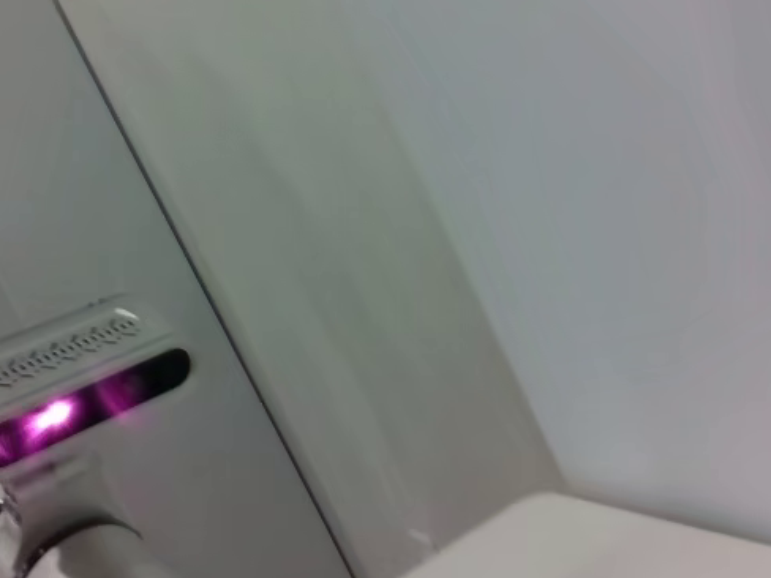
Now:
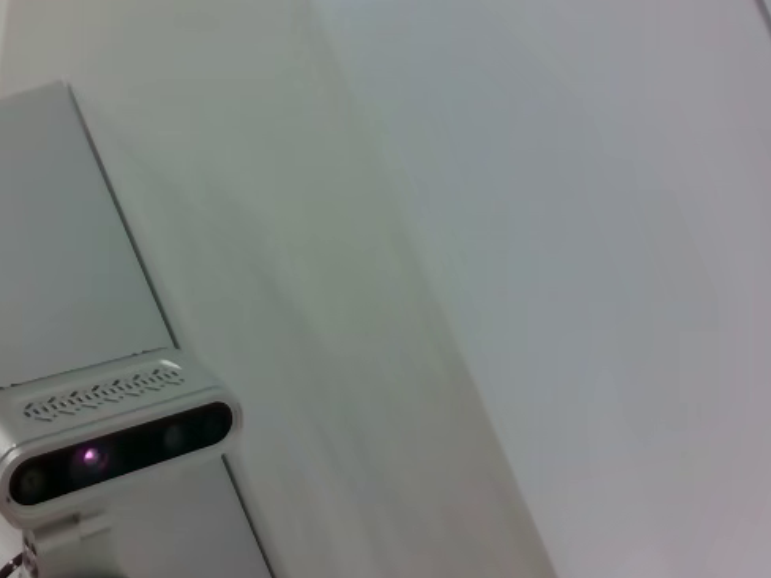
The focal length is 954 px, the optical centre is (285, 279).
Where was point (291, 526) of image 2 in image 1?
[295, 391]
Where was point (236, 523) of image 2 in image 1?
[242, 389]
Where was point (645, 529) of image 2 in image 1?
[634, 399]
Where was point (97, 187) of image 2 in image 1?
[74, 62]
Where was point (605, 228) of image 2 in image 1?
[592, 109]
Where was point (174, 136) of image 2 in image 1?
[148, 8]
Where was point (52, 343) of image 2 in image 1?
[45, 226]
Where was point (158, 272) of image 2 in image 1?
[145, 148]
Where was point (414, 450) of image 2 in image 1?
[410, 320]
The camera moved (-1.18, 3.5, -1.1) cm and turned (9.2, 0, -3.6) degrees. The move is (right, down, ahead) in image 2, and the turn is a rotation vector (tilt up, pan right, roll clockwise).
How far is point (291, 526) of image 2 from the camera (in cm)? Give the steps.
In image 1: (295, 391)
Lens distortion: small
With the camera's turn undone = (295, 391) rotated by (-9.2, 0, 3.6) degrees = (283, 551)
Parallax in y = 551 - 526 = 25 px
Pixels from centre = 551 - 279 = 272 px
Depth = (focal length · move down - pixels from centre · move ahead) / parallax = (954 · 3.5 - 272 · (-1.1)) / 25 = (3339 - (-299.2)) / 25 = 3638.2 / 25 = 145.5 cm
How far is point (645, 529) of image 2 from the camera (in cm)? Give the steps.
In image 1: (634, 399)
Lens distortion: small
With the camera's turn undone = (634, 399) rotated by (-9.2, 0, 3.6) degrees = (633, 582)
Parallax in y = 582 - 529 = 53 px
Pixels from centre = 582 - 279 = 303 px
Depth = (focal length · move down - pixels from centre · move ahead) / parallax = (954 · 3.5 - 303 · (-1.1)) / 53 = (3339 - (-333.3)) / 53 = 3672.3 / 53 = 69.3 cm
